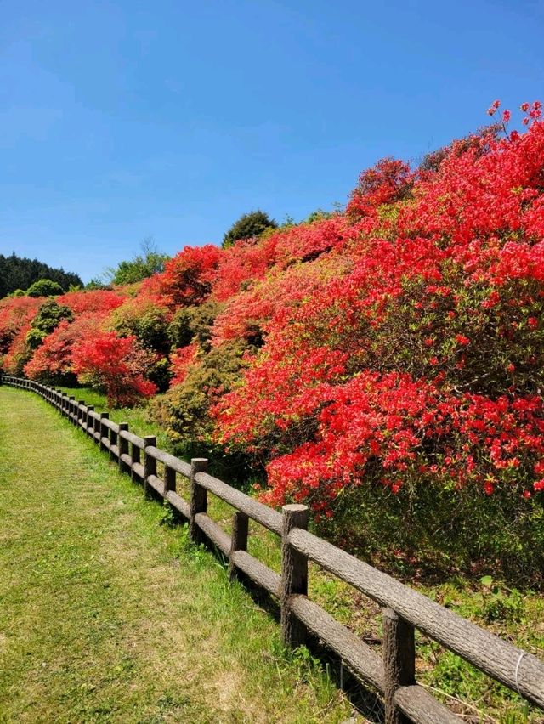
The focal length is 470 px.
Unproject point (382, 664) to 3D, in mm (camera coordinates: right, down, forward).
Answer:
(677, 1844, 2854)

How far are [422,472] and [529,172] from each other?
16.2 feet

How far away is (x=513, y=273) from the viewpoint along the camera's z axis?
4789mm

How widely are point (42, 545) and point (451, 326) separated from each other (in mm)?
5700

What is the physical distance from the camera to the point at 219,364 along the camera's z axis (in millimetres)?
9961

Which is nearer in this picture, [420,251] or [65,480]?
[420,251]

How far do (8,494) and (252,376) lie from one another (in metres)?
4.54

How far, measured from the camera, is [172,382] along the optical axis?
597 inches

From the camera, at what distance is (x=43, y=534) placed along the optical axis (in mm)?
6207

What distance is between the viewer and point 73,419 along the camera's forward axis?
48.0ft

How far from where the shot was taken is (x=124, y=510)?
23.7ft

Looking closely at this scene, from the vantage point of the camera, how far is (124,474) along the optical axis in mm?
9000

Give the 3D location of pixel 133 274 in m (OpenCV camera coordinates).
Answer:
(-16.63, -10.49, 56.31)

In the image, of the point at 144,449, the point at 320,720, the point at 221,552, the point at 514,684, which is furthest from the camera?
the point at 144,449

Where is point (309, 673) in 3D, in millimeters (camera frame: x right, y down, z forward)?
(276, 2274, 3414)

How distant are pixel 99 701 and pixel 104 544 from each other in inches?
112

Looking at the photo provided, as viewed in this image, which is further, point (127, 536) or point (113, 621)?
point (127, 536)

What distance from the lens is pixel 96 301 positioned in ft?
115

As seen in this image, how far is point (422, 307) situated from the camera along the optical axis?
18.7 ft

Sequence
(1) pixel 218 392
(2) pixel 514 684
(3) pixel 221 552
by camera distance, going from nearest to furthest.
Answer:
(2) pixel 514 684
(3) pixel 221 552
(1) pixel 218 392

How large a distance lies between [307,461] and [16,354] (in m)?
32.1

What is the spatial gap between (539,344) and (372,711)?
12.7 feet

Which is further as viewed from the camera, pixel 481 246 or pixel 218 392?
pixel 218 392
